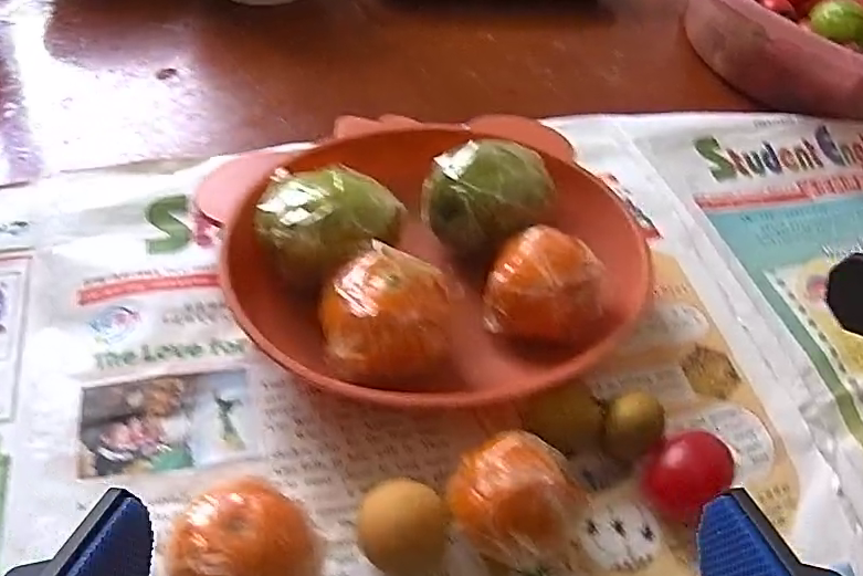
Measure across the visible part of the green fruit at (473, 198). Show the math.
Real size ≈ 5.1 cm
Endpoints: (429, 227), (539, 157)
Size in the image = √((539 − 429)² + (227 − 157)²) = 130 px
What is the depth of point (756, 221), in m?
0.32
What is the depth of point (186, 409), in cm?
21.2
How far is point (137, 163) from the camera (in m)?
0.28
